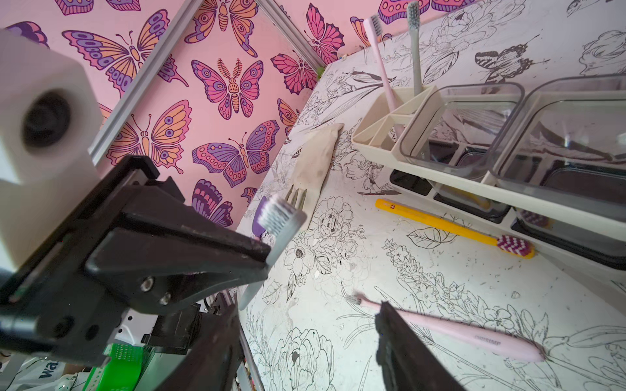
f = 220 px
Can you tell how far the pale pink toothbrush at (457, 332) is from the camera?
21 cm
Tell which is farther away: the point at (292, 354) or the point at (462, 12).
the point at (462, 12)
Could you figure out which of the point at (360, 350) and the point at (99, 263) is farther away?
the point at (360, 350)
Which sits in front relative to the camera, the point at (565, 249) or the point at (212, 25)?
the point at (565, 249)
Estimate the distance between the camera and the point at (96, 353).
12 cm
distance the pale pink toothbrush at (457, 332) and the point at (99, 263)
28 cm
